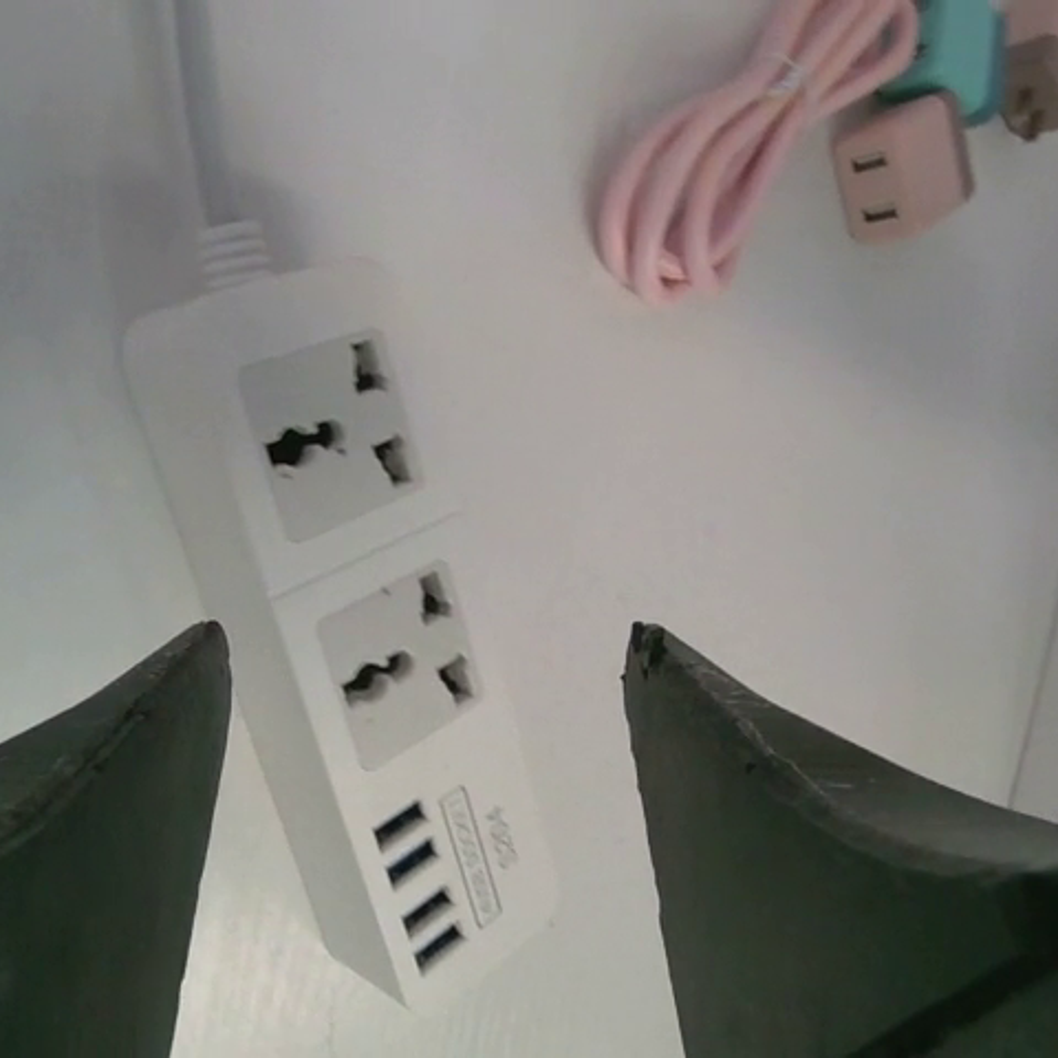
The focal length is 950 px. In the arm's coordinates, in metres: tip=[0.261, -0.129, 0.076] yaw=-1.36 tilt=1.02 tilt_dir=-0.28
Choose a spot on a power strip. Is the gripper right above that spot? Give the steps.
Power strip: at (311, 505)
Where the gripper would land: (308, 623)
Offset right in the picture ≈ 0.001 m
Offset up in the picture ≈ 0.022 m
Picture right, in the arm's axes = (cos(yaw), sin(yaw)) = (cos(-1.36), sin(-1.36)) = (0.209, -0.978)
Picture up, in the arm's axes = (-sin(yaw), cos(yaw)) = (0.978, 0.209)
Move = offset right × picture right + offset up × picture up = 0.001 × (0.209, -0.978) + 0.022 × (0.978, 0.209) = (0.022, 0.004) m
Target = tip + move = (0.261, -0.129) + (0.022, 0.004) = (0.283, -0.125) m
Distance to move = √(0.022² + 0.004²) = 0.022 m
Lined up (within 0.02 m)? 0.022 ≥ 0.02, so no
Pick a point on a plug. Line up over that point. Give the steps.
Plug: at (902, 155)
Where the gripper would land: (308, 623)
Offset right in the picture ≈ 0.229 m
Offset up in the picture ≈ 0.140 m
Picture right, in the arm's axes = (cos(yaw), sin(yaw)) = (cos(-1.36), sin(-1.36)) = (0.209, -0.978)
Picture up, in the arm's axes = (-sin(yaw), cos(yaw)) = (0.978, 0.209)
Move = offset right × picture right + offset up × picture up = 0.229 × (0.209, -0.978) + 0.140 × (0.978, 0.209) = (0.185, -0.195) m
Target = tip + move = (0.261, -0.129) + (0.185, -0.195) = (0.446, -0.324) m
Distance to move = √(0.185² + (-0.195)²) = 0.269 m
Lined up before moving (within 0.02 m)? 0.269 ≥ 0.02, so no
